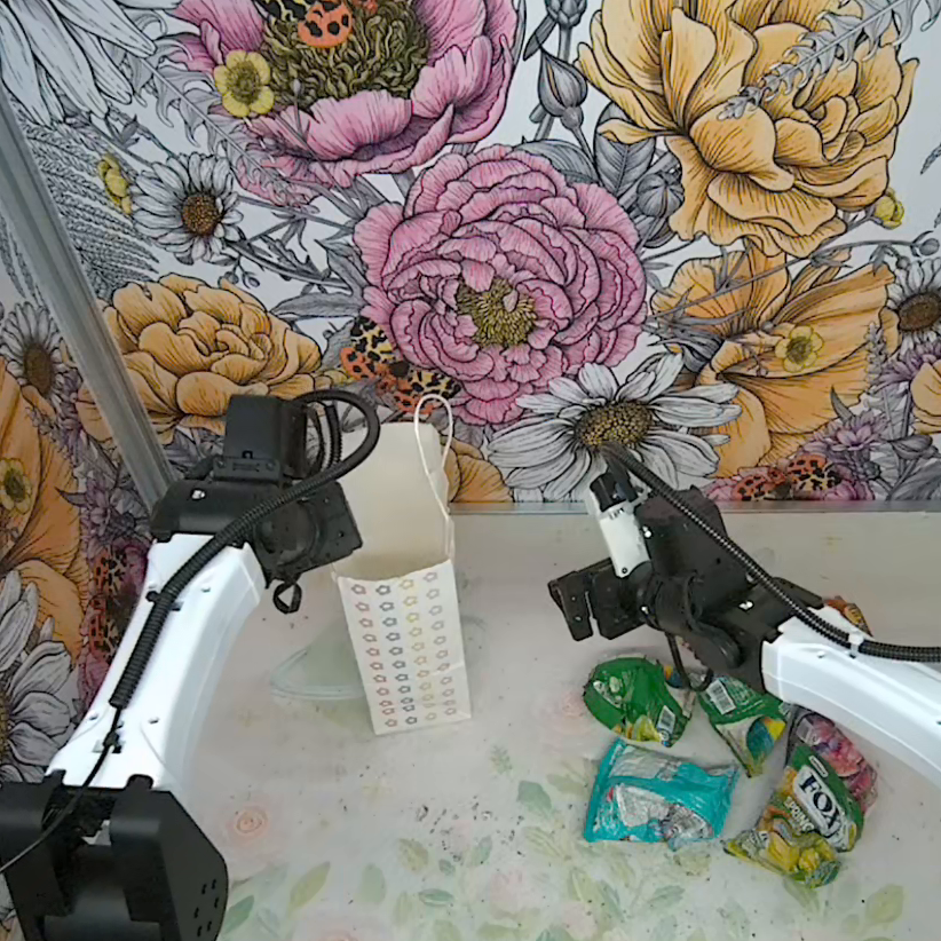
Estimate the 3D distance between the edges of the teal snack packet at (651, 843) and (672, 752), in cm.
9.8
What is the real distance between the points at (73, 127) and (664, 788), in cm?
90.1
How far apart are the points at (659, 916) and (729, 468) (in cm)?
63.4
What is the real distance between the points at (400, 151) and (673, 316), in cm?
35.9
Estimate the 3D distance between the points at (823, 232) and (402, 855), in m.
0.82
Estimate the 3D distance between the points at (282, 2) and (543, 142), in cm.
27.0
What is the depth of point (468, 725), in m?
1.01
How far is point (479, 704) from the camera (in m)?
1.03
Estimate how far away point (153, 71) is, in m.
0.84
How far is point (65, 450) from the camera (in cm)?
101.9
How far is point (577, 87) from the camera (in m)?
0.86
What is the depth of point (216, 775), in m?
0.98
